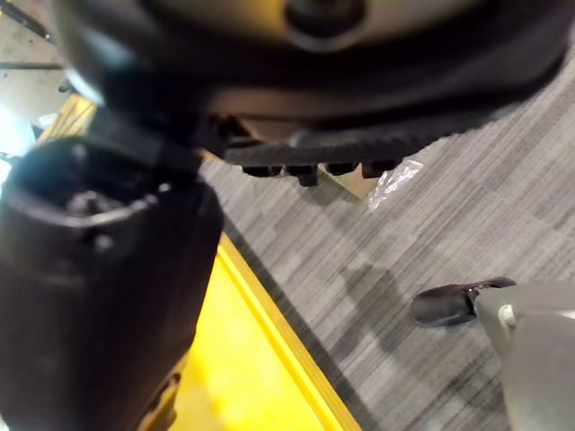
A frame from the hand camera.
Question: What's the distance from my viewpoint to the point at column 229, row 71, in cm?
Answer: 7.3 centimeters

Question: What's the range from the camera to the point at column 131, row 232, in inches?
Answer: 4.0 inches

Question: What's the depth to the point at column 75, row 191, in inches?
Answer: 3.7 inches

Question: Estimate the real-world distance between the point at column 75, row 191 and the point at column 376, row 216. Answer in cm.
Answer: 65.2 centimeters

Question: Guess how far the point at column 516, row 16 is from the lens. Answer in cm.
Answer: 6.0 centimeters

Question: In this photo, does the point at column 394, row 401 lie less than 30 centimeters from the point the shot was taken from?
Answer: No

